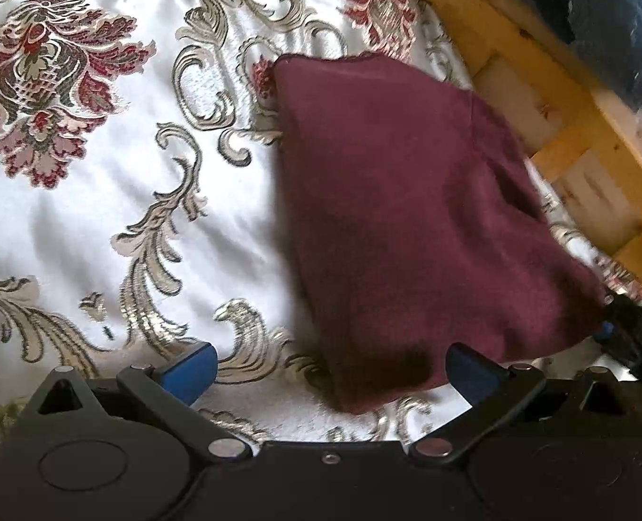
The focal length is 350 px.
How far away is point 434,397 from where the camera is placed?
0.198 m

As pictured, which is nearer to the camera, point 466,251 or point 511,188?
point 466,251

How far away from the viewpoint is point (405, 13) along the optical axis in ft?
1.240

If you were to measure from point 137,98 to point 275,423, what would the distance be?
0.217 meters

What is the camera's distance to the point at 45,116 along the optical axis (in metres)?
0.157

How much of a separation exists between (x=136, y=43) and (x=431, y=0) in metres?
0.442

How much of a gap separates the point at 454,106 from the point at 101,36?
0.944ft

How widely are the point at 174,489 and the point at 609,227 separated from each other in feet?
1.875

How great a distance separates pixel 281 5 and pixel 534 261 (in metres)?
0.319

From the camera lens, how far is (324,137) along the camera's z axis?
8.91 inches

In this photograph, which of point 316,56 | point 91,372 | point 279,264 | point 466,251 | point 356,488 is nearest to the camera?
point 356,488

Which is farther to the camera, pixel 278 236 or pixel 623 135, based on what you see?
pixel 623 135

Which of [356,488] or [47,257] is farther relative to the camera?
[47,257]

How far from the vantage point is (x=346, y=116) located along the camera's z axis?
23.9 centimetres

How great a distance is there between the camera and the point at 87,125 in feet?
0.577

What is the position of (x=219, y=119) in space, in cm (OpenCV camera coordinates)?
(-7.5, -10.3, 23.7)

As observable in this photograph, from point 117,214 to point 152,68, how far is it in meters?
0.116

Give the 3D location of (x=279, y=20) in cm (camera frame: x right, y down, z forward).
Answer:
(-4.2, -23.2, 28.4)

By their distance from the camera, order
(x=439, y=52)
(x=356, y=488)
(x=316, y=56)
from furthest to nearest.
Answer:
(x=439, y=52), (x=316, y=56), (x=356, y=488)

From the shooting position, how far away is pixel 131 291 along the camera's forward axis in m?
0.157

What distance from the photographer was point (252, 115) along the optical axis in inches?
9.94

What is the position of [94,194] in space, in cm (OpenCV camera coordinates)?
(-12.9, -3.8, 16.9)

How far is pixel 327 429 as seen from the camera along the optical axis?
0.164m
